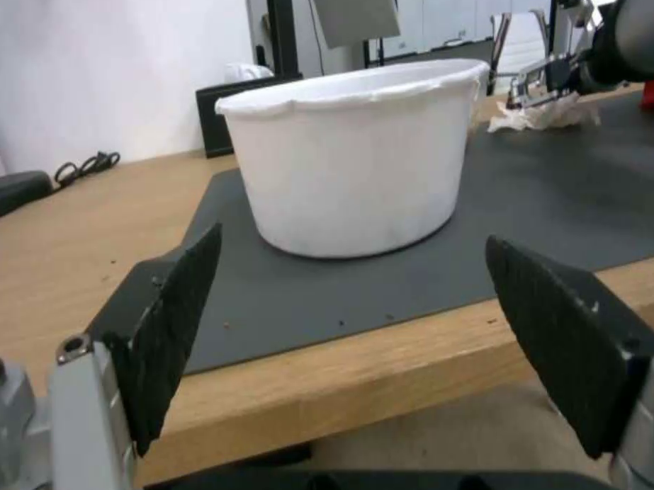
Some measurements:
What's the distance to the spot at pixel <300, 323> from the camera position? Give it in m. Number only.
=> 0.216
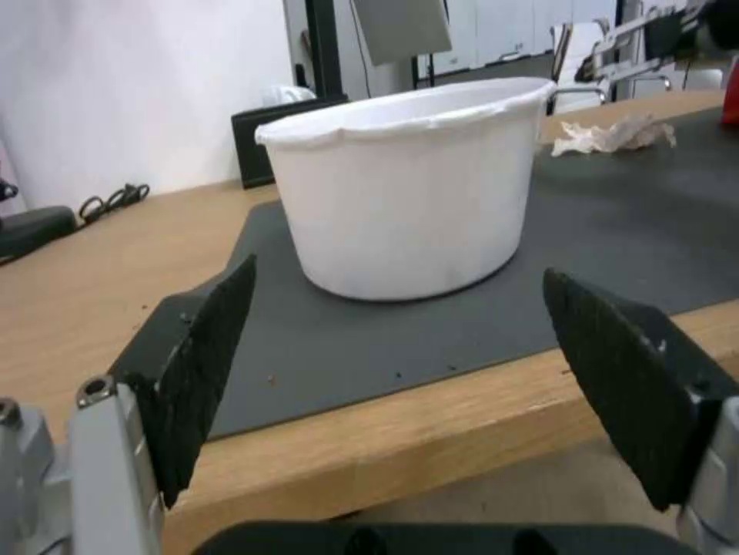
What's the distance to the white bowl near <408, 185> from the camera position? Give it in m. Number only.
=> 0.217
